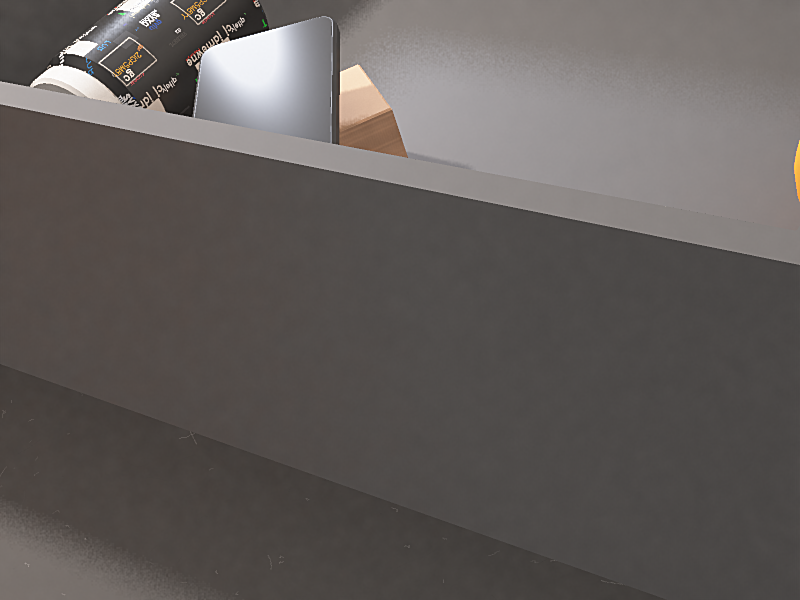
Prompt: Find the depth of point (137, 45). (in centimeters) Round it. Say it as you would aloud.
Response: eighty-two centimetres

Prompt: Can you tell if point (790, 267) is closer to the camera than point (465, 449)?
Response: yes

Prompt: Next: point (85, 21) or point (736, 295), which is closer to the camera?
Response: point (736, 295)

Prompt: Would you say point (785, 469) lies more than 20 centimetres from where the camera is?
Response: yes

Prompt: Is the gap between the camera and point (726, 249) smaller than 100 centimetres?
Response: yes

